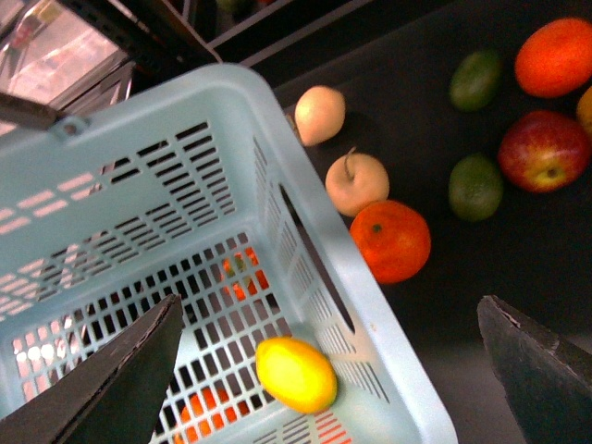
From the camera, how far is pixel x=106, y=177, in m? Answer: 0.246
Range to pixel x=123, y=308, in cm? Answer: 38.0
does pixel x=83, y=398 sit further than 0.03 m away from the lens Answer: Yes.
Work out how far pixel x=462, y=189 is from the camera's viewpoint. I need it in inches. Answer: 16.9
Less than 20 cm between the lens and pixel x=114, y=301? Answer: No.
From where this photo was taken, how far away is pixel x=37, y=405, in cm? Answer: 6.3
